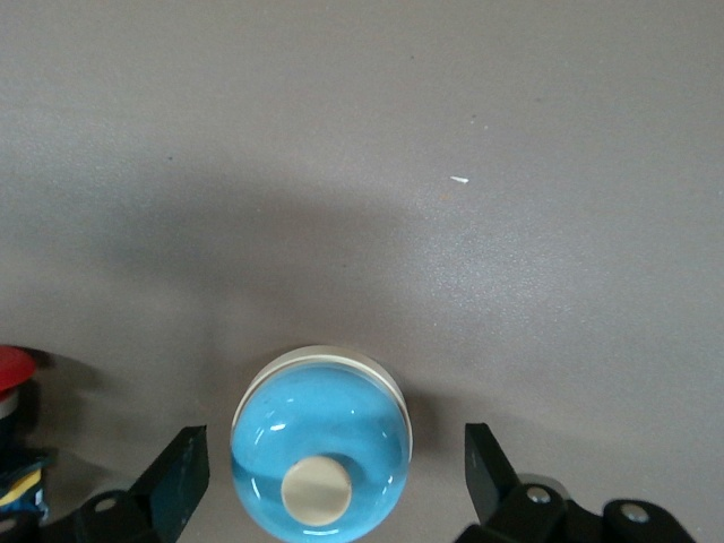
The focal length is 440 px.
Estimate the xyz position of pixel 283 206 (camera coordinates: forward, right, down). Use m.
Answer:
(0.158, -0.029, -0.024)

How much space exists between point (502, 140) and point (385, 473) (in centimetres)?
12.0

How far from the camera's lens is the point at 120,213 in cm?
15.6

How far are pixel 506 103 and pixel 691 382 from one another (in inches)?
5.04

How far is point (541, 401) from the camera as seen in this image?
16.5cm

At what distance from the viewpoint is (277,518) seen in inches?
5.18

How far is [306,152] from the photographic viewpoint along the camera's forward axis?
0.157 meters

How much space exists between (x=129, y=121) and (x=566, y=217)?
161 millimetres

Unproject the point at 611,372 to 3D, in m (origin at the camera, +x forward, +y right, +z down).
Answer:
(0.165, 0.094, 0.038)

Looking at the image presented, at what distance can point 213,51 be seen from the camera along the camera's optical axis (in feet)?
0.503

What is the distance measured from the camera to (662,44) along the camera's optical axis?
158mm

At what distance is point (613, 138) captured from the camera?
16.0cm

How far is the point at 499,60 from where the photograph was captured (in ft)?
0.513

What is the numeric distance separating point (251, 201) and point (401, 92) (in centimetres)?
6.6

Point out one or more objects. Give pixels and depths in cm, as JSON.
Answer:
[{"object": "blue bell", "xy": [322, 441], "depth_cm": 12.8}]
